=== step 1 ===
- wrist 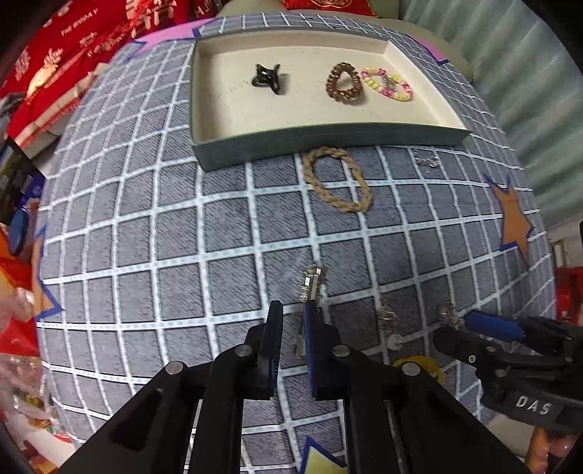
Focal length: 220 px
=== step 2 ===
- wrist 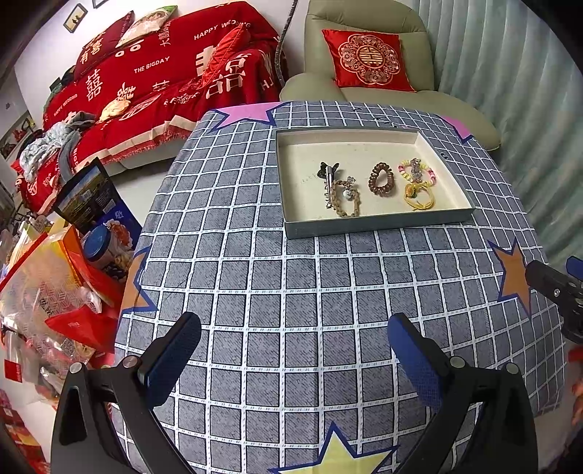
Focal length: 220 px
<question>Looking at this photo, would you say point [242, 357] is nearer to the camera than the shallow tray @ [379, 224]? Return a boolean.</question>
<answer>True</answer>
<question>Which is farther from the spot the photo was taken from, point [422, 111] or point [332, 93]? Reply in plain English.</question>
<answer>It would be point [332, 93].</answer>
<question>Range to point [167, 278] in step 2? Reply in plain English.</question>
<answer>Its depth is about 10.2 inches.</answer>
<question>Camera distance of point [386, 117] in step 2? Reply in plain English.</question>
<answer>17.6 inches from the camera.</answer>
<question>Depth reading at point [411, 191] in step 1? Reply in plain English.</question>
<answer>I'd estimate 7.0 inches.</answer>
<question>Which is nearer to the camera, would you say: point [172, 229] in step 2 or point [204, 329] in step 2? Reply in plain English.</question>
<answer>Point [204, 329] in step 2, by the look of it.</answer>
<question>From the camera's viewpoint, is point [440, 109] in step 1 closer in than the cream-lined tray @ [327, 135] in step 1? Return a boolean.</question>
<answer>False</answer>
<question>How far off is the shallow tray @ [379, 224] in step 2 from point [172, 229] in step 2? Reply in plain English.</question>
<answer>Roughly 11.4 inches.</answer>
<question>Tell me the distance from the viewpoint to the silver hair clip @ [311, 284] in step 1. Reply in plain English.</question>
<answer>Somewhere near 5.9 inches.</answer>
